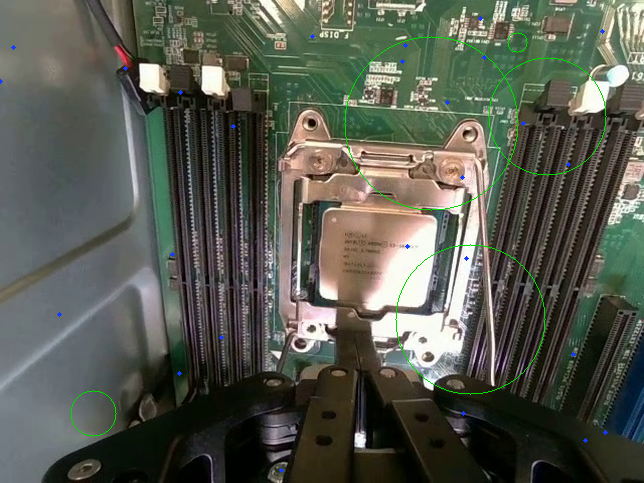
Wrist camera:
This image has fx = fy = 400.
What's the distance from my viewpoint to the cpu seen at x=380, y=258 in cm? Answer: ~15.0 cm
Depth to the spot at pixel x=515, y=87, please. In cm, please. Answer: ~13.1 cm
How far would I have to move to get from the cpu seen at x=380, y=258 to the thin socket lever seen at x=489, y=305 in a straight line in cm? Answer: ~5.0 cm
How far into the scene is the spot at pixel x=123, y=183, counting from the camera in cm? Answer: ~14.3 cm
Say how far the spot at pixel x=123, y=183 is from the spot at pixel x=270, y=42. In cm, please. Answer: ~7.2 cm
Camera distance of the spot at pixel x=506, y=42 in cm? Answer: ~12.7 cm
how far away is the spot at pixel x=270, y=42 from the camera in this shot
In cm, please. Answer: ~13.4 cm
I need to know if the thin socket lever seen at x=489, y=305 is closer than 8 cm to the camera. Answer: No
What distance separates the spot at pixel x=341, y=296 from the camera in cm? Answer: ~15.8 cm
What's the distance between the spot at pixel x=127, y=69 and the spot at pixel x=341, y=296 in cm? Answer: ~10.9 cm
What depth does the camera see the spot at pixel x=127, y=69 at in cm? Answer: ~12.7 cm
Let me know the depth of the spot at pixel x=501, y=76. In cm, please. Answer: ~13.0 cm
